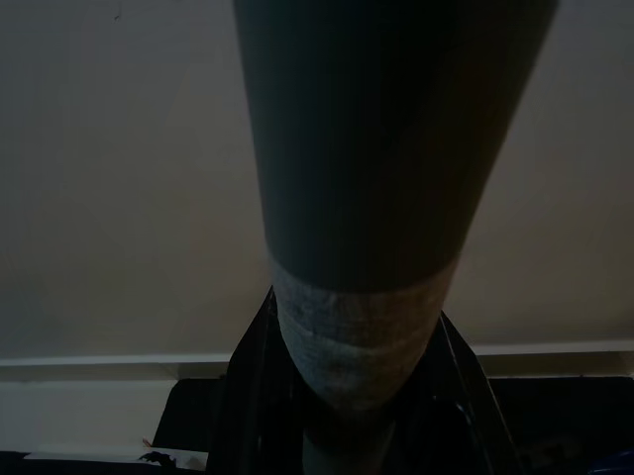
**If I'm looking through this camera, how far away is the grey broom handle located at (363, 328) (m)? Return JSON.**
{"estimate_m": 0.057}

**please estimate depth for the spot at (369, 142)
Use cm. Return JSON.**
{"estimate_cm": 4.8}

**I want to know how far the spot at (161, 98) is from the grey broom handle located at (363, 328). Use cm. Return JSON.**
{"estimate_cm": 38.9}

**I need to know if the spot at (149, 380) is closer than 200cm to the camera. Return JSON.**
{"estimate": true}

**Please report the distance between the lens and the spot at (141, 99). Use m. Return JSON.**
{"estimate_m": 0.385}

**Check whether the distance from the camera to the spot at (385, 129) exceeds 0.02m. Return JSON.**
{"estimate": true}

